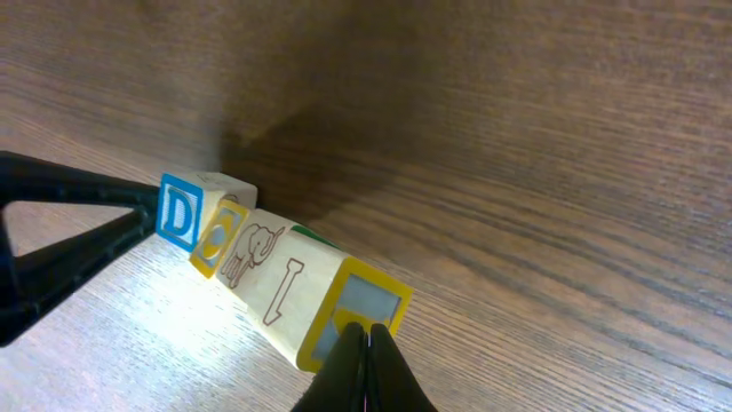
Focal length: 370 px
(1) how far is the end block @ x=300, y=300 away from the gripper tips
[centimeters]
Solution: 1.9
